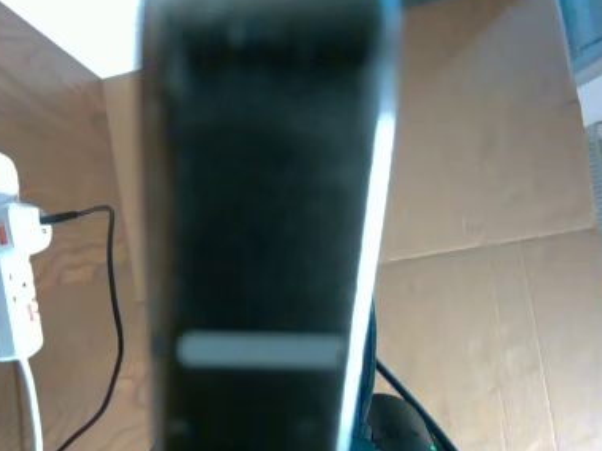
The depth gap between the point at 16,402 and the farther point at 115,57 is 0.375 m.
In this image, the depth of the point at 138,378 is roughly 0.834 m.
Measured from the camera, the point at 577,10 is 3.083 m away.
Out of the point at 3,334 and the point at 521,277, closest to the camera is the point at 3,334.
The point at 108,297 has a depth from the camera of 0.775 m.
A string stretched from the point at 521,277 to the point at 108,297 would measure 0.667 m.
